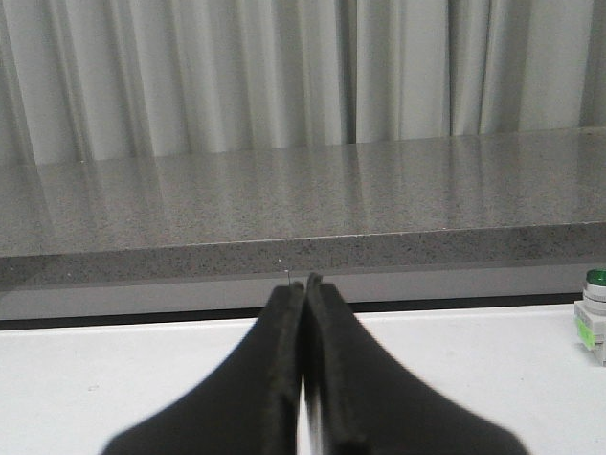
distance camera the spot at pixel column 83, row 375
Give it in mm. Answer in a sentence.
The spot at pixel column 83, row 375 appears at a camera distance of 481 millimeters.
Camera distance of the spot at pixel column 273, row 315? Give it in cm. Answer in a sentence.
The depth of the spot at pixel column 273, row 315 is 10.3 centimeters.
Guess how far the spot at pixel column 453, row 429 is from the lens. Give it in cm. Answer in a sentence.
From where the picture was taken, the spot at pixel column 453, row 429 is about 6.4 centimeters away.
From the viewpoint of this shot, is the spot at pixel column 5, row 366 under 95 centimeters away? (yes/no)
yes
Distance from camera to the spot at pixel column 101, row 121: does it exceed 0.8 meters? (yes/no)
yes
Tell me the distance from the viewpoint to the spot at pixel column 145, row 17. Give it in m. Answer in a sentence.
The z-distance from the camera to the spot at pixel column 145, row 17 is 1.061 meters.
